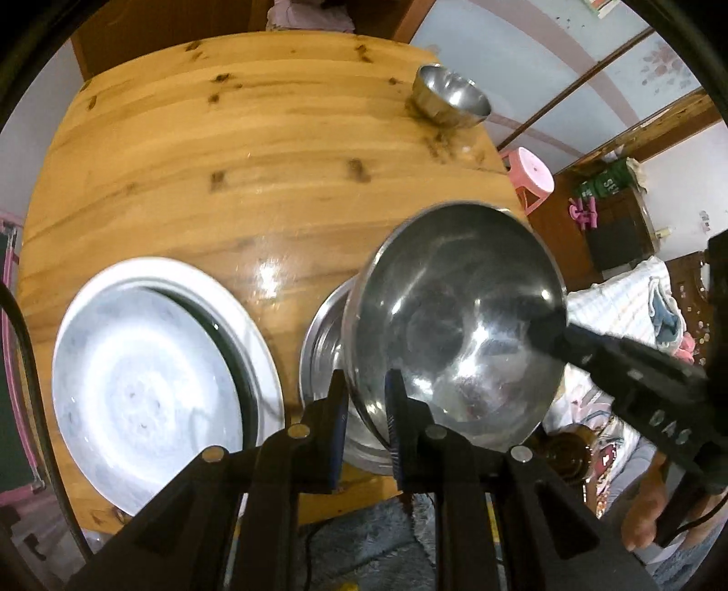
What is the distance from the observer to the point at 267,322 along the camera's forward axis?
213 mm

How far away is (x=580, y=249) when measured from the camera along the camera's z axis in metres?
1.505

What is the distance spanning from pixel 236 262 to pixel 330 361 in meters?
0.116

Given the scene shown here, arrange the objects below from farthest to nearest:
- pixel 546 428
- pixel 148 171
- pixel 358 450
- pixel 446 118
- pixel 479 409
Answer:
pixel 546 428
pixel 446 118
pixel 148 171
pixel 358 450
pixel 479 409

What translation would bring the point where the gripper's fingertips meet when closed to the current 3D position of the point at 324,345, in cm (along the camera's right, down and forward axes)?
(-2.3, -1.2, 4.5)

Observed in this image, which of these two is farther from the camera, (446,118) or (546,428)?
(546,428)

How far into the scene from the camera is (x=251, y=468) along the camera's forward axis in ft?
0.215

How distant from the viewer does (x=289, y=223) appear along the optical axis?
23.0 cm

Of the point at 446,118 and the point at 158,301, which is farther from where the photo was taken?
the point at 446,118

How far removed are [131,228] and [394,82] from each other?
15.08 inches

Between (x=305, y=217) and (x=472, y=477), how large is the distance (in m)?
0.231

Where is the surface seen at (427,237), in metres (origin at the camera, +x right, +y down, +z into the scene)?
(0.031, -0.034, 0.129)

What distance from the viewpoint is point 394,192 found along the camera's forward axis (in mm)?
268

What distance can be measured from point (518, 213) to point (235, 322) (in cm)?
36.3

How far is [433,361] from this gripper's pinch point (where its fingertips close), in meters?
0.045

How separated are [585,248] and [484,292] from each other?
7.007 ft

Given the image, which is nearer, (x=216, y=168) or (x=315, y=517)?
(x=315, y=517)

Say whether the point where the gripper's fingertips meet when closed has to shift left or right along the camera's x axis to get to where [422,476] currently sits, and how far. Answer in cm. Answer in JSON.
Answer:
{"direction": "right", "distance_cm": 1.7}

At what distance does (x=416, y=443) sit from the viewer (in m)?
0.075

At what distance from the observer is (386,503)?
8.60 inches

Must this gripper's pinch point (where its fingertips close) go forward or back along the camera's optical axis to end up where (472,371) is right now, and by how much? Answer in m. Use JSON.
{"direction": "forward", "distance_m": 0.019}

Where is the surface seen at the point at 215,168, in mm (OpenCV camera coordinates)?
(-140, -134, 216)

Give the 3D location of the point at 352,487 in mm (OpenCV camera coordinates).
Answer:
(-8, 156, 210)

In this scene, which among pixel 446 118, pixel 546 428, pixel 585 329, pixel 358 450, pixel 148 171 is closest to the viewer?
pixel 585 329

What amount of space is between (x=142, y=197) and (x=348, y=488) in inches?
13.01

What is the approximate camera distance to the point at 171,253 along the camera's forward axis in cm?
19.5

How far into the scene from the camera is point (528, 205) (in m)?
1.147
